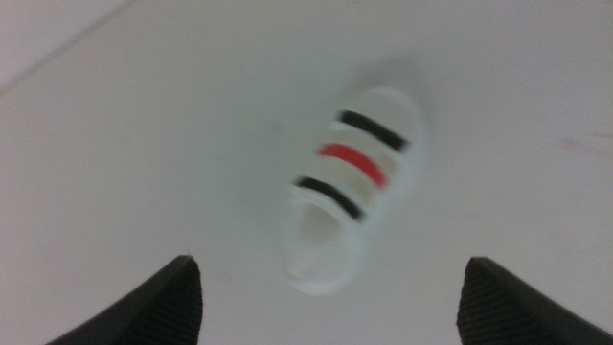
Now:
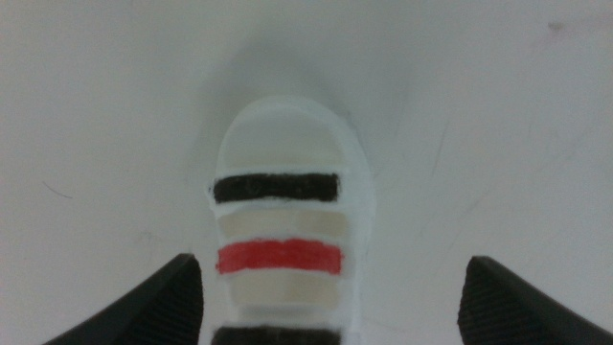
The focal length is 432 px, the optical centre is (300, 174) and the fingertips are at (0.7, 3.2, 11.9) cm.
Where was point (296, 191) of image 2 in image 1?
[382, 136]
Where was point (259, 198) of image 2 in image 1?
[361, 129]
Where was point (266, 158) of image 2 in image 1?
[376, 115]
